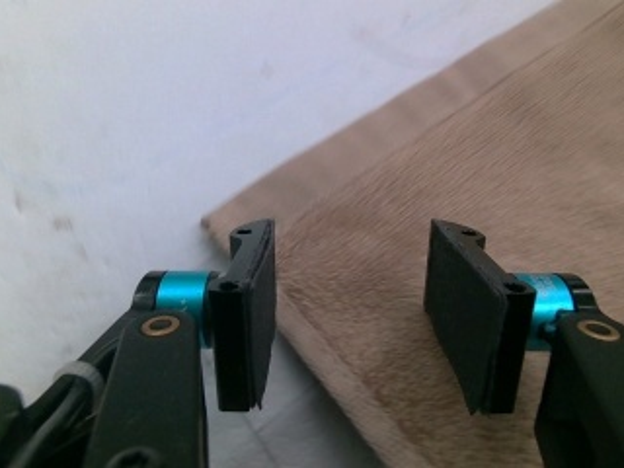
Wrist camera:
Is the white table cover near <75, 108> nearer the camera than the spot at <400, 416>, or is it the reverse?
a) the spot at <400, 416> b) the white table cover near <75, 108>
a) the spot at <400, 416>
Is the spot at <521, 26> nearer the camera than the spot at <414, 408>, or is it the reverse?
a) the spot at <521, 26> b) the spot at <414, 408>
b) the spot at <414, 408>
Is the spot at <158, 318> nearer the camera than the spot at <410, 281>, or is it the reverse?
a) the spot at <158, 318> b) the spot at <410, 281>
a) the spot at <158, 318>
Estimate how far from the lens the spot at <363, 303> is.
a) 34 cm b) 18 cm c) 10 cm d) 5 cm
c) 10 cm
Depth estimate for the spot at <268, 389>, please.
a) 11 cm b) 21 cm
a) 11 cm
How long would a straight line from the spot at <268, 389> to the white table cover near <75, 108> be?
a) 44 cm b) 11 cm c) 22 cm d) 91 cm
b) 11 cm
